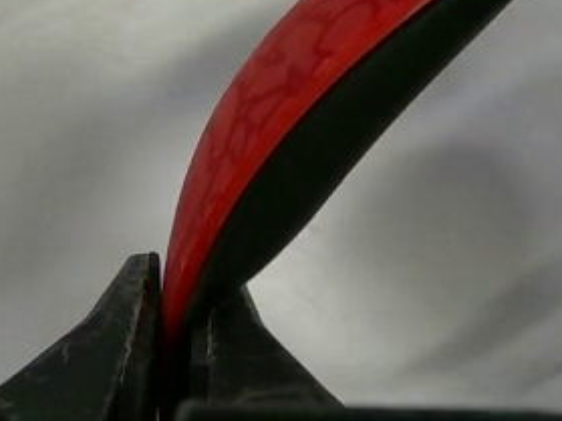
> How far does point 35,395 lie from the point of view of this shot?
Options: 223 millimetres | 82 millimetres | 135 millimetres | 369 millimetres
82 millimetres
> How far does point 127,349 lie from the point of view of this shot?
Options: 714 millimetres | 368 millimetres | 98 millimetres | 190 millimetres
98 millimetres
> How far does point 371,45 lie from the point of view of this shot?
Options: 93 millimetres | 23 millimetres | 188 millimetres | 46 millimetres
93 millimetres
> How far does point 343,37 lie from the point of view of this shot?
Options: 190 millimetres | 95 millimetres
95 millimetres
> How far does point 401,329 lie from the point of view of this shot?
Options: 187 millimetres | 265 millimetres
265 millimetres
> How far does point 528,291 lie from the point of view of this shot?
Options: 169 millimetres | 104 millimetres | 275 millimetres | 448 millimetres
275 millimetres
